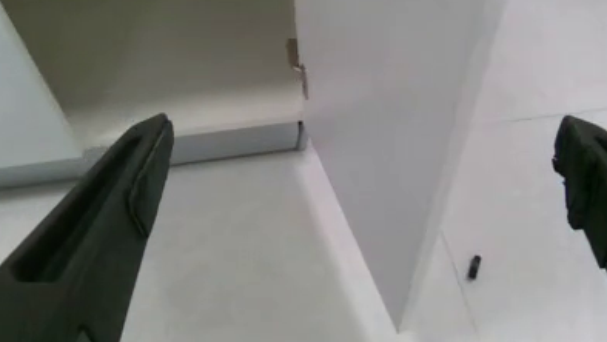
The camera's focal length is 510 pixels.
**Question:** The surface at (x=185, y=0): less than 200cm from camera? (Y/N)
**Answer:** Y

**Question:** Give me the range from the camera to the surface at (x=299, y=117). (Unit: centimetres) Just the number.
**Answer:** 83.3

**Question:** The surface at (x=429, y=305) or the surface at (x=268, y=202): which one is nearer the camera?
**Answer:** surface at (x=429, y=305)

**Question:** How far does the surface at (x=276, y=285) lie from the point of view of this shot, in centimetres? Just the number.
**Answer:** 76.5

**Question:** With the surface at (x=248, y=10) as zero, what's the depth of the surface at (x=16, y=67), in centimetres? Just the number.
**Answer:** -30.3

